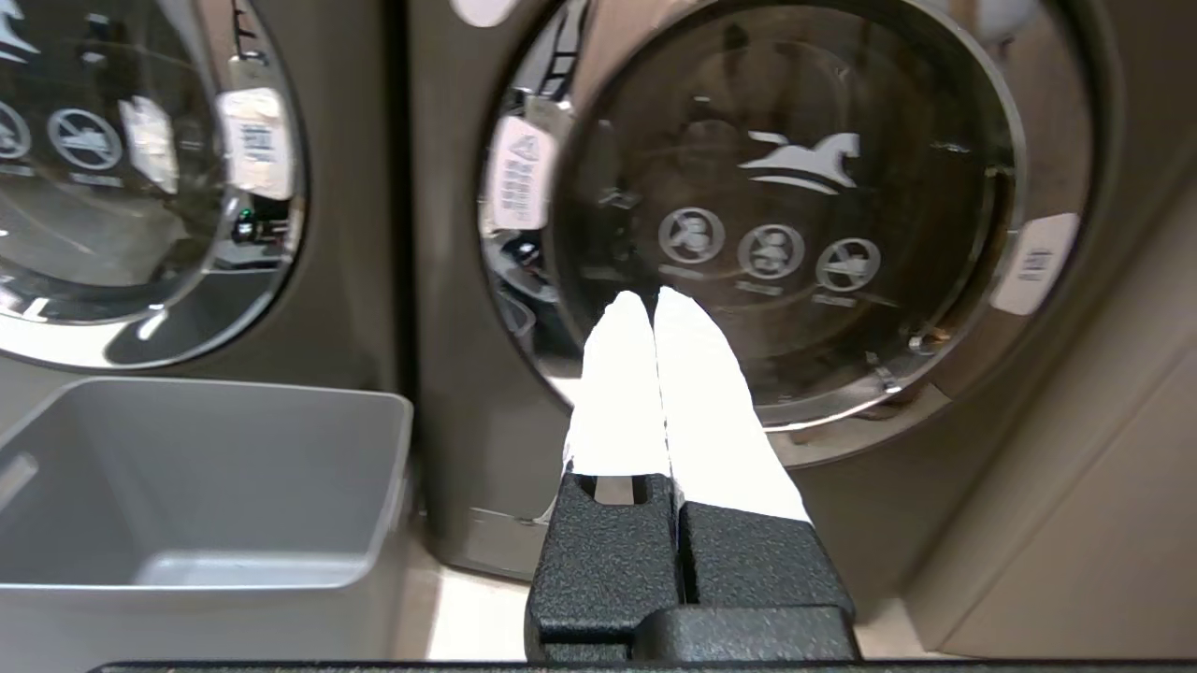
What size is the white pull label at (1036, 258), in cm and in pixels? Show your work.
Real span ≈ 9.5 cm
Opposite edges: (1013, 313), (1056, 215)
Span in pixels = √((1056 − 1013)² + (313 − 215)²) = 107 px
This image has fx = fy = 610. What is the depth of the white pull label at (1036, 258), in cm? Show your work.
Depth = focal length × real span ÷ span in pixels = 610 × 9.5 ÷ 107 = 54.2 cm
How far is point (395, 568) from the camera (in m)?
0.689
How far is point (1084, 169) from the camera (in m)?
0.504
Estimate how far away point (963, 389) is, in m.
0.624
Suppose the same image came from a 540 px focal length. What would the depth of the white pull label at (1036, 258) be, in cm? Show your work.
Depth = focal length × real span ÷ span in pixels = 540 × 9.5 ÷ 107 = 47.9 cm
